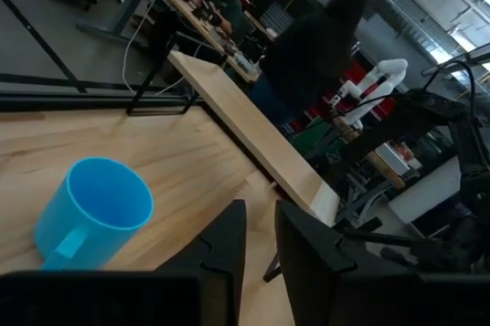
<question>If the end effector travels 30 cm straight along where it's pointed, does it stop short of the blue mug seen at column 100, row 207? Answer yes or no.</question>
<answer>No</answer>
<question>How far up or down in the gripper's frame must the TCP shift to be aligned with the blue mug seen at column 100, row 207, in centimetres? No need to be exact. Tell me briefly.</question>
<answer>It's 10 cm down in the gripper's frame.</answer>
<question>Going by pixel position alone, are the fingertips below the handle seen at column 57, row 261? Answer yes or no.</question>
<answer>No.</answer>
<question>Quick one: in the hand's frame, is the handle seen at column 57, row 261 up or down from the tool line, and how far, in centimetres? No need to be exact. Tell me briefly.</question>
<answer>Go 9 cm down.</answer>
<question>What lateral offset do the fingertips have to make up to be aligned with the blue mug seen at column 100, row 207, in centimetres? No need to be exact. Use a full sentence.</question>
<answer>To be in line with the blue mug seen at column 100, row 207, the fingertips should slide 16 cm to the left.</answer>
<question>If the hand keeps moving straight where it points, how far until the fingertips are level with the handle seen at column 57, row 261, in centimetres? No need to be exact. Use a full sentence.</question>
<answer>The gripper's remaining advance to be level with the handle seen at column 57, row 261 is 9 cm.</answer>
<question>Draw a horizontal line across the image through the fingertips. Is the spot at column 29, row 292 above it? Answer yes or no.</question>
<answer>No.</answer>
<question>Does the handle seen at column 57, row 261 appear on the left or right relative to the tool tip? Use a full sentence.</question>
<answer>Relative to the end effector, the handle seen at column 57, row 261 falls on the left.</answer>
